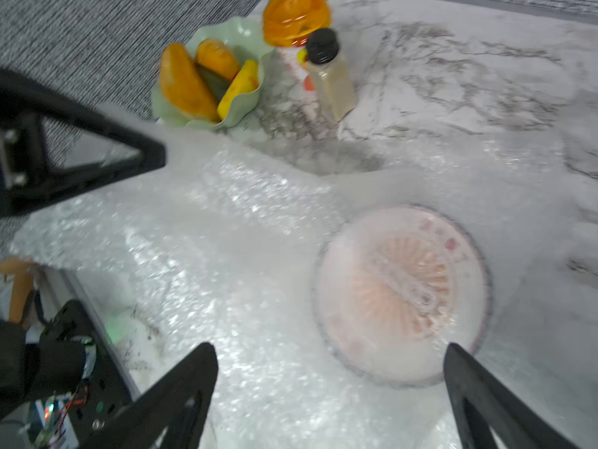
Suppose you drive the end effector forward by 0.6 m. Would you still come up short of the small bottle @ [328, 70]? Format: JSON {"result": false}
